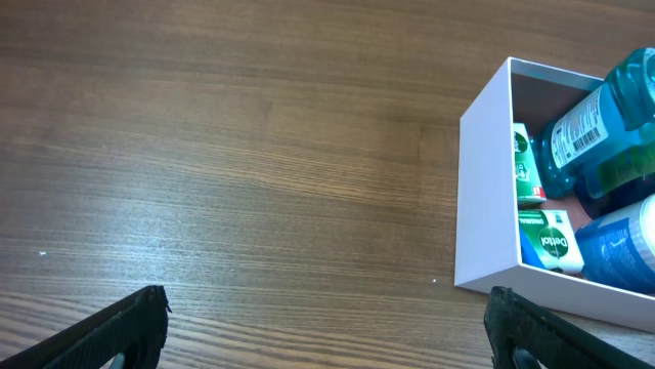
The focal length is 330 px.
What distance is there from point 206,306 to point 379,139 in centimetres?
22.7

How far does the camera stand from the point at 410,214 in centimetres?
31.8

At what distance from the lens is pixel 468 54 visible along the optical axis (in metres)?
0.422

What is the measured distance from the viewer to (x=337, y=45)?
0.404 meters

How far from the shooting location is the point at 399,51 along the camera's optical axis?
0.411m

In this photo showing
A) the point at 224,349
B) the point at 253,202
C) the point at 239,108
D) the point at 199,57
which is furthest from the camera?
the point at 199,57

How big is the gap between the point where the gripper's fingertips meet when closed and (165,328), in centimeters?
4.7

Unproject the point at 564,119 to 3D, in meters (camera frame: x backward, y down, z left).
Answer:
(-0.317, -0.063, -0.227)

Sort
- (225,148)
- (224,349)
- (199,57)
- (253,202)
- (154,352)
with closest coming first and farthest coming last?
(154,352) < (224,349) < (253,202) < (225,148) < (199,57)

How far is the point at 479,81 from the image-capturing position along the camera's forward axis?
15.90 inches

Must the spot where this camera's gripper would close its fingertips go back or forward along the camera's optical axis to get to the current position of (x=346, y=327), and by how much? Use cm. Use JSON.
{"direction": "forward", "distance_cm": 17.4}

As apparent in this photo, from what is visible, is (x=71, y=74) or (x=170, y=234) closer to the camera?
(x=170, y=234)

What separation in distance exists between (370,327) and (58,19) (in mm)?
471

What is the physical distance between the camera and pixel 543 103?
0.328 meters

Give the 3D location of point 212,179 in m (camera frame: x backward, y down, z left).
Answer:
(-0.312, -0.005, 0.109)

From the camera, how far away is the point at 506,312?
8.5cm

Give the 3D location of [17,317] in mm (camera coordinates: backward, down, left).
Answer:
(-247, 99, 233)

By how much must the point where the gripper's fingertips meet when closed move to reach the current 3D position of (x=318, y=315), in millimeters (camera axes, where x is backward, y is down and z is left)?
(-176, 73, 7)

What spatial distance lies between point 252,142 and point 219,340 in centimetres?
18.0

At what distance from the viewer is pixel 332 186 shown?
1.057 feet

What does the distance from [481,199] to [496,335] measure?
210mm

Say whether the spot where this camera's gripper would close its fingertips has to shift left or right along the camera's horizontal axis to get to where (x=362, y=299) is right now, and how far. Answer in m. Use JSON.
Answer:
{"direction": "right", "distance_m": 0.030}

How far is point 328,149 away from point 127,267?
0.678 ft

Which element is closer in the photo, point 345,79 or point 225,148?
point 225,148

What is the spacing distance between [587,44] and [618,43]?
50 mm

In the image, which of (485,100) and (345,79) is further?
(345,79)

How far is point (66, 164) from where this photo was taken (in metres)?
0.303
